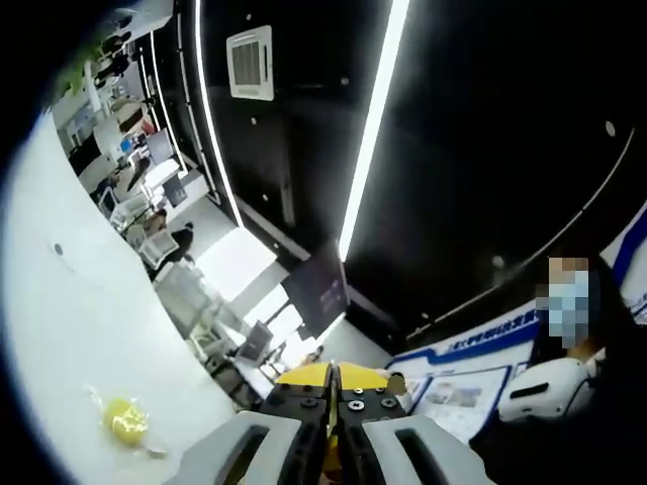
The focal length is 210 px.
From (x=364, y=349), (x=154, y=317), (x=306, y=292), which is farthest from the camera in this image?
(x=364, y=349)

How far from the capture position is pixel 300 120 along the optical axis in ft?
6.686

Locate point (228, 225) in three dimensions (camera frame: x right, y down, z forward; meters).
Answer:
(-2.937, -1.088, 5.385)

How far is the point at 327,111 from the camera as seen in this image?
1.786 m

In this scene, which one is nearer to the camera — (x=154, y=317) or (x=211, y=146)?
(x=154, y=317)

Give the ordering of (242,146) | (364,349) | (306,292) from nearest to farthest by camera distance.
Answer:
(306,292) → (242,146) → (364,349)

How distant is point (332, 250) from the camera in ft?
3.397

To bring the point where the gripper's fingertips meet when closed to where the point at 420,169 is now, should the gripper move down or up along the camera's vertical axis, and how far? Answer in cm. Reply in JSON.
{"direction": "up", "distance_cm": 92.8}

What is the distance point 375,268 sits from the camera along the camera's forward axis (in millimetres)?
3191

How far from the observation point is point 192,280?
4.498ft

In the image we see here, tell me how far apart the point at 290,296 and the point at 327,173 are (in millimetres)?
1974

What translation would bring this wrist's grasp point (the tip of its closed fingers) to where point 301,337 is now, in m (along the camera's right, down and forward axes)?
(-0.315, 0.659, 1.859)

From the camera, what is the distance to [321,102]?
1718 mm

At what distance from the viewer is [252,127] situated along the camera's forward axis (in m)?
2.543

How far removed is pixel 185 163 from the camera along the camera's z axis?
4952 mm

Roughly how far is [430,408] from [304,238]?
334.4 centimetres

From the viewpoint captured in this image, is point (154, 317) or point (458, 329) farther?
point (458, 329)

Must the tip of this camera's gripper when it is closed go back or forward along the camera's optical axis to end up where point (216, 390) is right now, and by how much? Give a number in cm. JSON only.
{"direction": "forward", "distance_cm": 50.1}

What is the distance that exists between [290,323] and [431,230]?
356.6 cm

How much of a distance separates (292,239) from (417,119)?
338.3 cm

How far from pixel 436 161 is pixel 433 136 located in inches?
8.94

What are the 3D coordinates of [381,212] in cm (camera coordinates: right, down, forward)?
(54.6, -60.6, 239.7)

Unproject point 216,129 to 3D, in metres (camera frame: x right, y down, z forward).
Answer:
(-2.258, -2.594, 3.040)

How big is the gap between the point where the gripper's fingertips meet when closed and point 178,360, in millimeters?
748

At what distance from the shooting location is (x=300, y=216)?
136.55 inches

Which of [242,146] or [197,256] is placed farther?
[197,256]

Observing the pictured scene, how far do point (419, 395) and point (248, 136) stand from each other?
4403 mm
